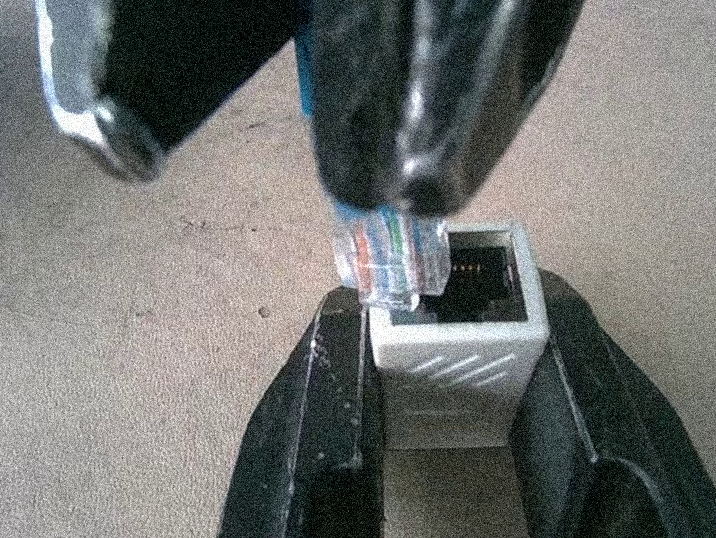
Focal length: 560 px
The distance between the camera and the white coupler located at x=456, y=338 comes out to 7 cm.
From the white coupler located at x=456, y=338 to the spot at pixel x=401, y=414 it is 2 cm.
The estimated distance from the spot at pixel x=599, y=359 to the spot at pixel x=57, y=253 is 10 cm.
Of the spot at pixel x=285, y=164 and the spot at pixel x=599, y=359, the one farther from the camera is the spot at pixel x=285, y=164.
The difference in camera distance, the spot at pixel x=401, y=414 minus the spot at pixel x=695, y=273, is -3 cm.
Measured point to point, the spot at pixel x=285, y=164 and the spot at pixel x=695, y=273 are 9 cm apart.
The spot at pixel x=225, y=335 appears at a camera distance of 10 cm.
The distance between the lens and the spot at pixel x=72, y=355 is 10 cm.
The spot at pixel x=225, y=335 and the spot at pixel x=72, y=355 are 3 cm apart.
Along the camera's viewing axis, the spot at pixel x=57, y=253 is 11 cm out.
